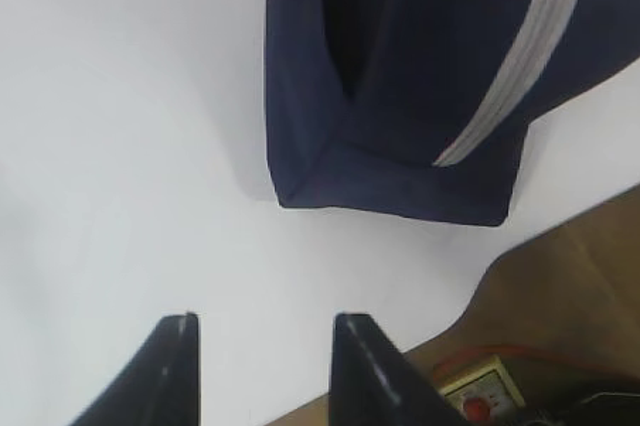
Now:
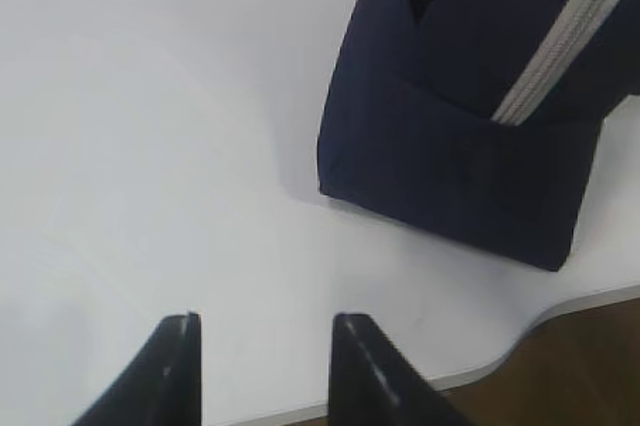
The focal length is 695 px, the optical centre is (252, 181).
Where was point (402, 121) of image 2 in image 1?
[350, 164]
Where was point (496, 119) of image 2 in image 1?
[437, 164]
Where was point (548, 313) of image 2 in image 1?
[495, 263]
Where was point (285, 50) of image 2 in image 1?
[205, 25]
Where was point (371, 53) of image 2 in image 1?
[307, 99]
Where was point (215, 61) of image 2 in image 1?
[139, 54]
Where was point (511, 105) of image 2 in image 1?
[448, 153]
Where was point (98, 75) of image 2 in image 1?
[25, 98]
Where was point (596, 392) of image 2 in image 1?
hidden
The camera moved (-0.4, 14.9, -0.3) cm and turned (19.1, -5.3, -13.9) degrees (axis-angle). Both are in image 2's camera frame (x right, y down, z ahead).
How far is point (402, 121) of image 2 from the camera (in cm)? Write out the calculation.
Same point in image 1: (350, 164)
Lens distortion: small
Without the rotation = (350, 164) rotated by (-19.1, 5.3, 13.9) degrees = (396, 437)
Shift in y = 437 - 121 = 316 px
Pixels from centre = 437 - 181 = 256 px
Depth = (focal length × move down - pixels from centre × move ahead) / shift = (695 × 14.9 - 256 × (-0.3)) / 316 = (10355.5 - (-76.8)) / 316 = 10432.3 / 316 = 33.0 cm
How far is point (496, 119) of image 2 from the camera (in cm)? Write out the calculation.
Same point in image 1: (437, 164)
Lens distortion: small
Without the rotation = (437, 164) rotated by (-19.1, 5.3, 13.9) degrees = (490, 463)
Shift in y = 463 - 119 = 344 px
Pixels from centre = 463 - 181 = 282 px
Depth = (focal length × move down - pixels from centre × move ahead) / shift = (695 × 14.9 - 282 × (-0.3)) / 344 = (10355.5 - (-84.6)) / 344 = 10440.1 / 344 = 30.3 cm
